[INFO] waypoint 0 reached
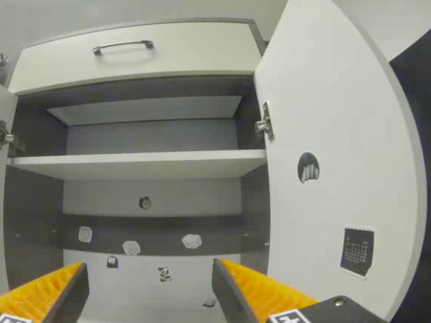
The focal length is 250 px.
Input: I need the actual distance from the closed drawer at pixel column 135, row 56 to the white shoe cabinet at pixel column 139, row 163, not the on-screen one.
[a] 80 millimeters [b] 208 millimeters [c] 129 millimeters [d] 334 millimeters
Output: b
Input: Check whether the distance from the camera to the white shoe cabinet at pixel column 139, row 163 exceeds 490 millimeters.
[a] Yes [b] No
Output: b
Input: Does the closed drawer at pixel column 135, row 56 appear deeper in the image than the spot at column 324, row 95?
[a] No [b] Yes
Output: b
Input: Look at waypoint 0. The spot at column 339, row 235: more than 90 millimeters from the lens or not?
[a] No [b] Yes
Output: b
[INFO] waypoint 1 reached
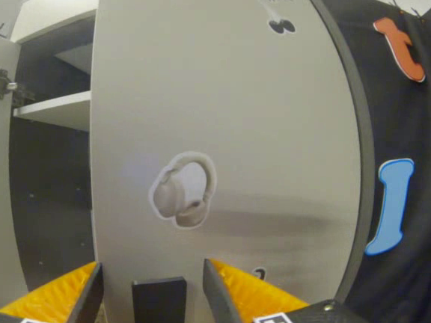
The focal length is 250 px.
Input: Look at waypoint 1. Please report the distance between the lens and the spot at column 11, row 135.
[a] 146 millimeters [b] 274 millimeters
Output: b
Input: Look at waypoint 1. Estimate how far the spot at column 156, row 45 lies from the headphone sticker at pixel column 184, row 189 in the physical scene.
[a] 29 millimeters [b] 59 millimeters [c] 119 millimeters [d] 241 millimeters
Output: c
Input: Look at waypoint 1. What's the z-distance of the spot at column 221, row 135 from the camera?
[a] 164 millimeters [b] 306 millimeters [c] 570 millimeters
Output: a
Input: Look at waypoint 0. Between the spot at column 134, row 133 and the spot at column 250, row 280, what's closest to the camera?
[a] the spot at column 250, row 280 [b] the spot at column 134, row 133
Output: a
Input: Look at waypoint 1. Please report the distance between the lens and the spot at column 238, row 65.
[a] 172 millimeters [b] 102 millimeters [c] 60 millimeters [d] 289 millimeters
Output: a
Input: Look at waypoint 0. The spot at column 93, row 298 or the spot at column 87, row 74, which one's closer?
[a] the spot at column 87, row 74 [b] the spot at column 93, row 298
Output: a
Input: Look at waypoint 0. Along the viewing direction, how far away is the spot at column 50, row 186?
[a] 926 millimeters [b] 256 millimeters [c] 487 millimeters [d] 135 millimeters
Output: c
